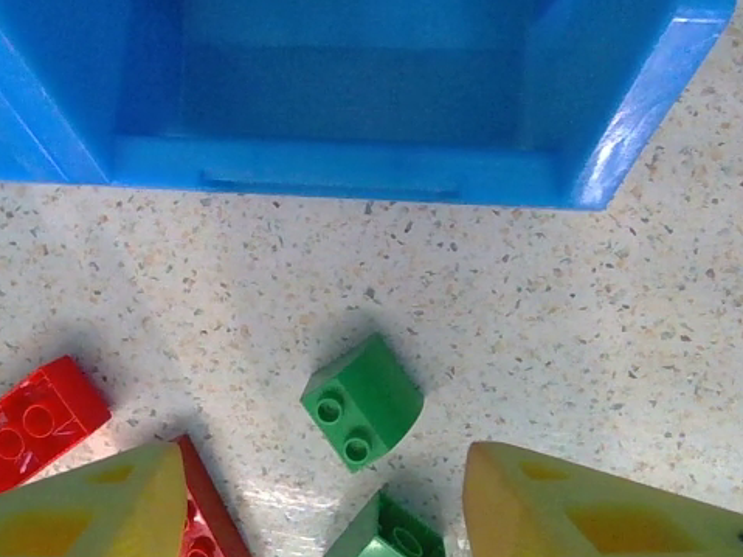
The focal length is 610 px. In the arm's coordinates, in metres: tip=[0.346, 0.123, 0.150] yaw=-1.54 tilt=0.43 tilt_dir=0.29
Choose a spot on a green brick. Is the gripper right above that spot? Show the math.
Green brick: pixel (365, 404)
Where the gripper would land: (364, 323)
Error right in the picture ≈ 0.001 m
Error up in the picture ≈ -0.023 m
Picture right, in the arm's axes = (cos(yaw), sin(yaw)) = (cos(-1.54), sin(-1.54)) = (0.031, -1.000)
Picture up, in the arm's axes = (-sin(yaw), cos(yaw)) = (1.000, 0.031)
Move = error right × picture right + error up × picture up = 0.001 × (0.031, -1.000) + (-0.023) × (1.000, 0.031) = (-0.023, -0.002) m
Target = tip + move = (0.346, 0.123) + (-0.023, -0.002) = (0.323, 0.121) m
Distance to move = √((-0.023)² + (-0.002)²) = 0.023 m
Lined up (within 0.02 m)? 0.023 ≥ 0.02, so no
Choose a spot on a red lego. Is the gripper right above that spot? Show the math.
Red lego: pixel (55, 408)
Where the gripper would land: (364, 323)
Error right in the picture ≈ -0.116 m
Error up in the picture ≈ -0.030 m
Picture right, in the arm's axes = (cos(yaw), sin(yaw)) = (cos(-1.54), sin(-1.54)) = (0.031, -1.000)
Picture up, in the arm's axes = (-sin(yaw), cos(yaw)) = (1.000, 0.031)
Move = error right × picture right + error up × picture up = -0.116 × (0.031, -1.000) + (-0.030) × (1.000, 0.031) = (-0.034, 0.115) m
Target = tip + move = (0.346, 0.123) + (-0.034, 0.115) = (0.312, 0.238) m
Distance to move = √((-0.034)² + 0.115²) = 0.120 m
Lined up (within 0.02 m)? 0.120 ≥ 0.02, so no
